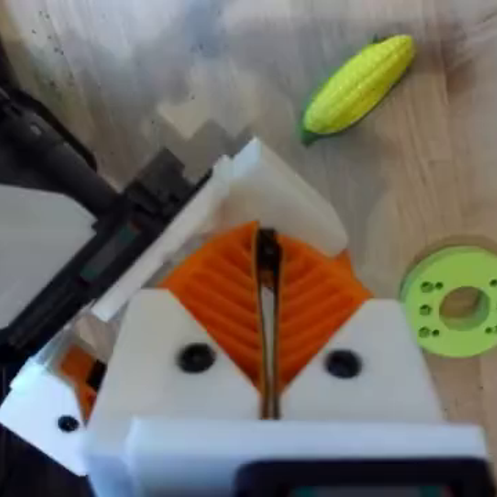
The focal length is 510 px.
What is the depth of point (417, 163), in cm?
36.4
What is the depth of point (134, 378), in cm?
13.3
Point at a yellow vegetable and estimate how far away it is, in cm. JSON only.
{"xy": [354, 90], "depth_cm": 31.9}
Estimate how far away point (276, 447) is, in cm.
10.1
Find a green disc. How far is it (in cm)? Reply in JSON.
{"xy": [459, 336], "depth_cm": 38.9}
